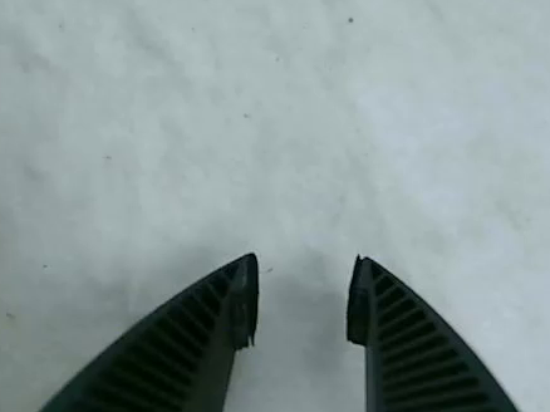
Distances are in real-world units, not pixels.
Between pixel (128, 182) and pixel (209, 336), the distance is 0.057 m.
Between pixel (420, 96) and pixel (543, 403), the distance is 0.081 m.
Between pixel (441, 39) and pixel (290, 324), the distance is 0.082 m.
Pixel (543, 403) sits 0.139 m from the camera.
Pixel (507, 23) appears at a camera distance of 0.146 m.
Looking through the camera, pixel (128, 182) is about 0.148 m away.
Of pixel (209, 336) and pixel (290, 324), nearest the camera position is pixel (209, 336).
